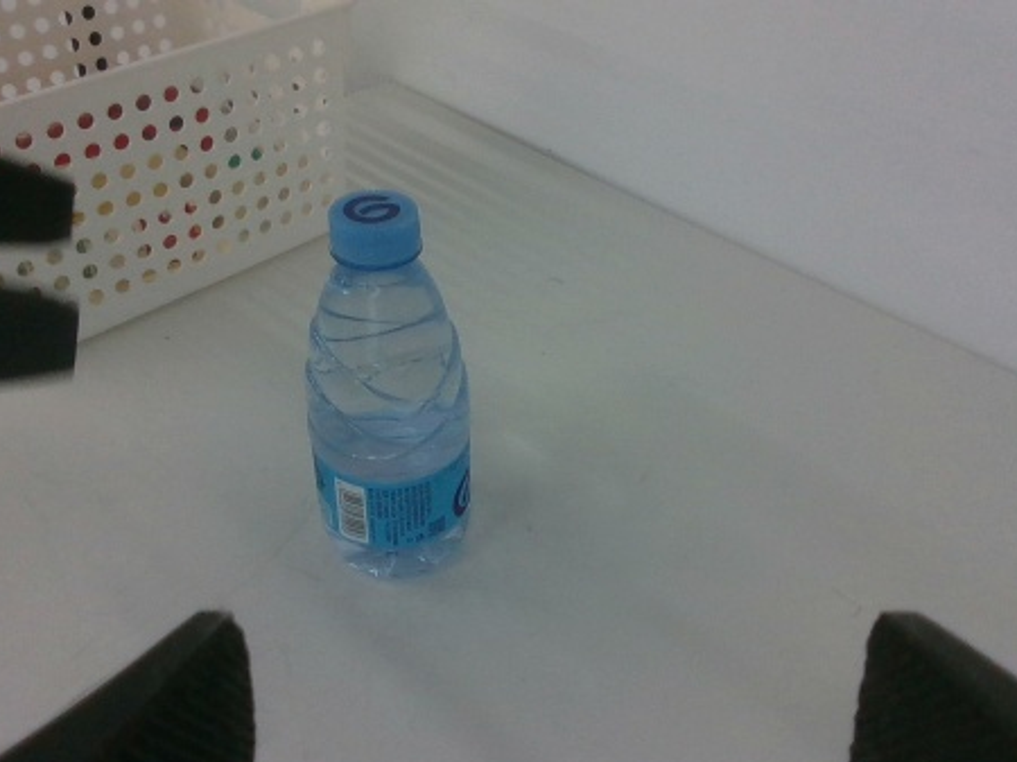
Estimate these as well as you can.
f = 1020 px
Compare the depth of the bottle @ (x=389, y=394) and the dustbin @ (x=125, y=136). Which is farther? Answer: Looks like the dustbin.
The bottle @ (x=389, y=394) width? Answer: About 6.1 cm.
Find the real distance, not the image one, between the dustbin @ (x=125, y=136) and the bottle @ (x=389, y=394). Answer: Somewhere around 23.2 cm.
